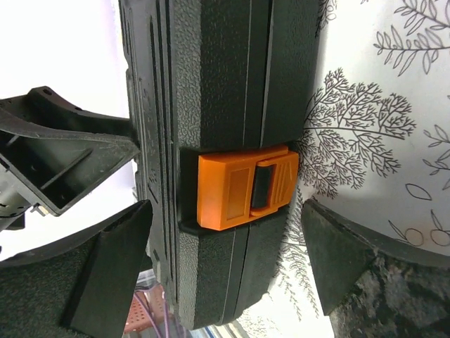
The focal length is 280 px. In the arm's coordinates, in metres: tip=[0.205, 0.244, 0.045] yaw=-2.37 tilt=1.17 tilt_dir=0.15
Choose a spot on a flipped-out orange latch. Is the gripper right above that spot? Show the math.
Flipped-out orange latch: at (244, 186)
Where the gripper would land: (226, 206)
Error right in the image: about 0.019 m
Error up in the image: about 0.018 m
Image right, in the arm's axes = (cos(yaw), sin(yaw)) = (cos(-2.37), sin(-2.37)) = (-0.717, -0.697)
Image up, in the arm's axes = (-sin(yaw), cos(yaw)) = (0.697, -0.717)
Move = error right * image right + error up * image up = 0.019 * (-0.717, -0.697) + 0.018 * (0.697, -0.717) = (-0.001, -0.026) m
Target = tip + move = (0.205, 0.244) + (-0.001, -0.026) = (0.204, 0.218) m
Distance to move = sqrt((-0.001)^2 + (-0.026)^2) = 0.026 m
Lined up (within 0.02 m)? 0.026 >= 0.02, so no
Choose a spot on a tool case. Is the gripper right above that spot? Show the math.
Tool case: at (221, 70)
Where the gripper would land: (226, 206)
Error right in the image: about 0.020 m
Error up in the image: about 0.068 m
Image right, in the arm's axes = (cos(yaw), sin(yaw)) = (cos(-2.37), sin(-2.37)) = (-0.717, -0.697)
Image up, in the arm's axes = (-sin(yaw), cos(yaw)) = (0.697, -0.717)
Move = error right * image right + error up * image up = 0.020 * (-0.717, -0.697) + 0.068 * (0.697, -0.717) = (0.033, -0.063) m
Target = tip + move = (0.205, 0.244) + (0.033, -0.063) = (0.238, 0.181) m
Distance to move = sqrt(0.033^2 + (-0.063)^2) = 0.071 m
Lined up (within 0.02 m)? 0.071 >= 0.02, so no
